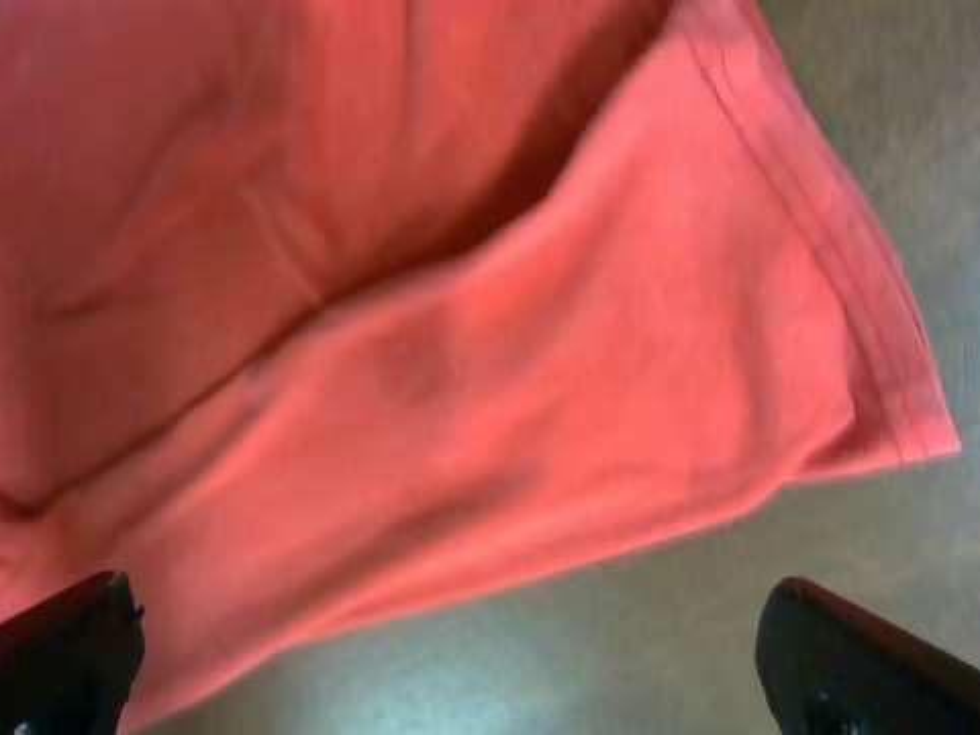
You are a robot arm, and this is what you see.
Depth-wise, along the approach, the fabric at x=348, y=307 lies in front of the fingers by 18.7cm.
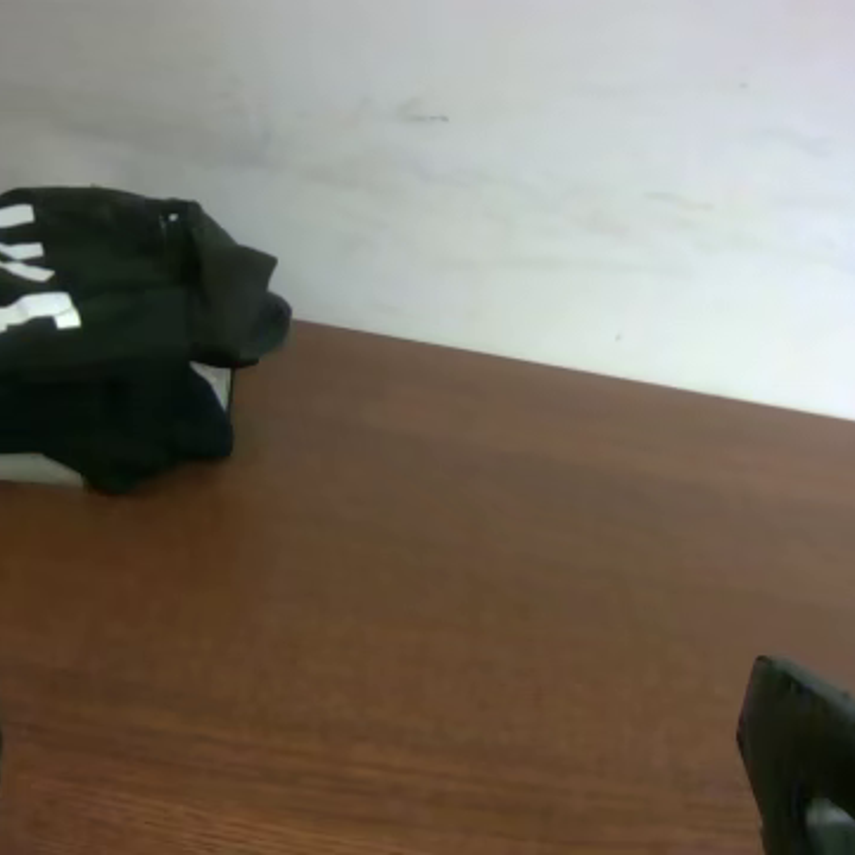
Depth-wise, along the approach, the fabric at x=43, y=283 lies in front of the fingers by 32.5cm.
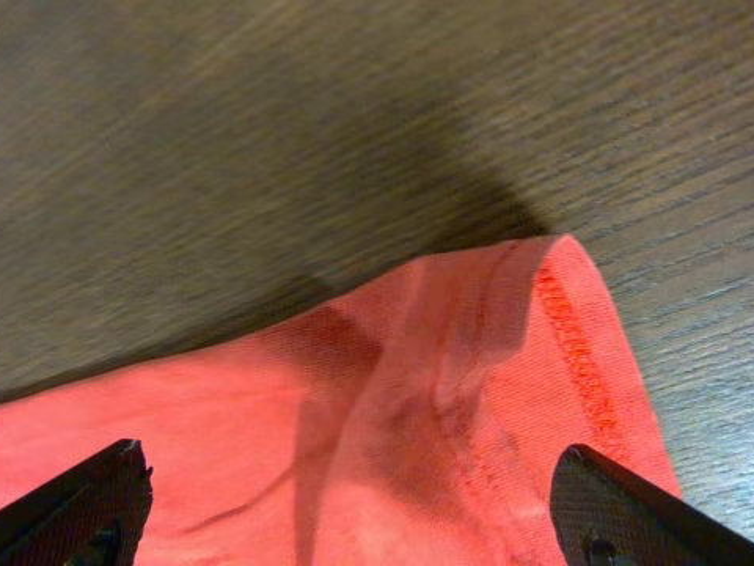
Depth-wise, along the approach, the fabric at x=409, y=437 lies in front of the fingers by 1.7cm.
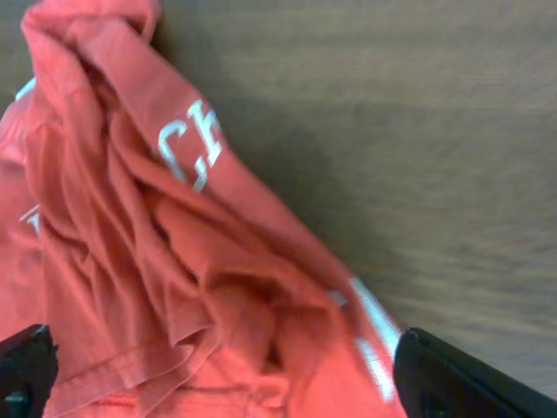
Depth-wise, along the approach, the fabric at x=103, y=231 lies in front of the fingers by 9.8cm.
